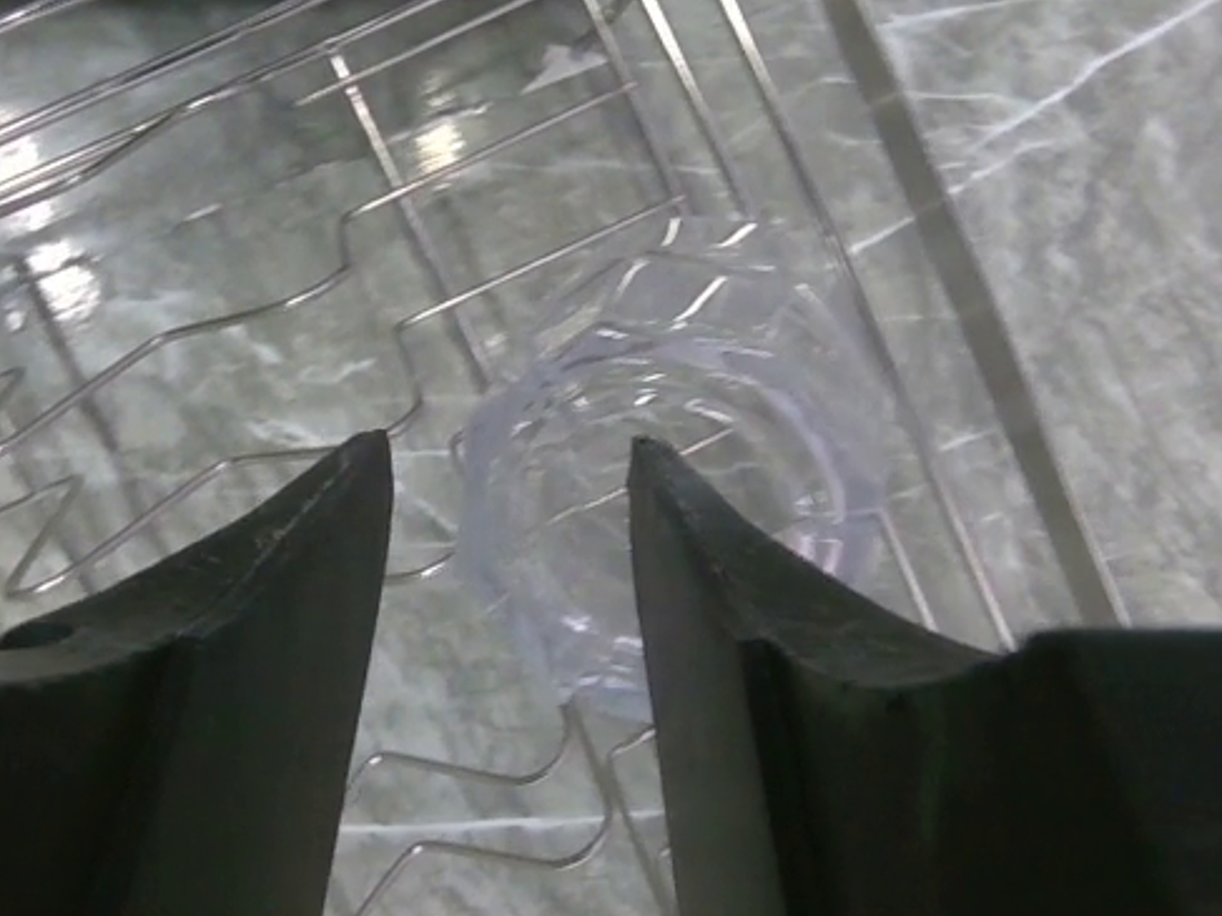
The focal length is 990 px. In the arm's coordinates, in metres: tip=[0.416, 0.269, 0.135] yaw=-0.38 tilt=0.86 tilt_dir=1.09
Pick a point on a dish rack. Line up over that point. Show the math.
Dish rack: at (129, 234)
Spot straight below the gripper: (473, 395)
Gap right in the picture: about -0.092 m
Gap up in the picture: about 0.043 m
Picture right, in the arm's axes = (cos(yaw), sin(yaw)) = (cos(-0.38), sin(-0.38)) = (0.929, -0.371)
Picture up, in the arm's axes = (-sin(yaw), cos(yaw)) = (0.371, 0.929)
Move = gap right * picture right + gap up * picture up = -0.092 * (0.929, -0.371) + 0.043 * (0.371, 0.929) = (-0.070, 0.074) m
New position = tip + move = (0.416, 0.269) + (-0.070, 0.074) = (0.346, 0.343) m
Distance to move = sqrt((-0.070)^2 + 0.074^2) = 0.102 m
Already lined up (within 0.02 m)? 0.102 >= 0.02, so no
